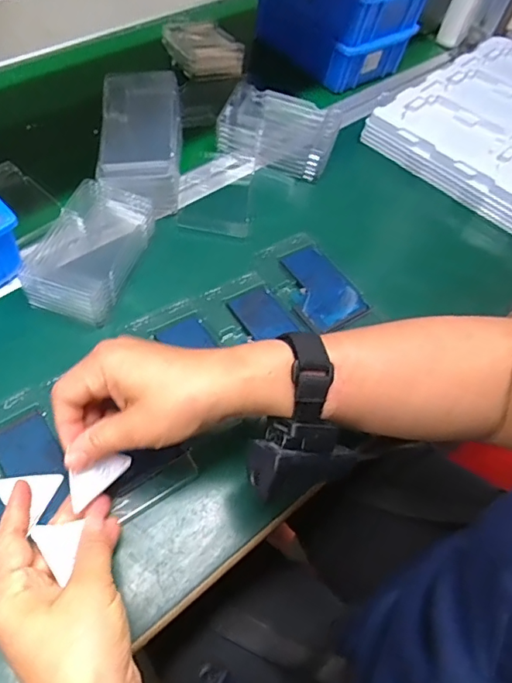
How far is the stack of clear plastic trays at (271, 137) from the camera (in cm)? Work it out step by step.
Endpoints: (220, 112), (332, 149)
True size ≈ 14.0 cm
Apparent size = √((332 - 220)² + (149 - 112)²) = 118 px
Focal length ≈ 500 px
Depth = focal length · true size / apparent size = 500 · 14.0 / 118 = 59.3 cm
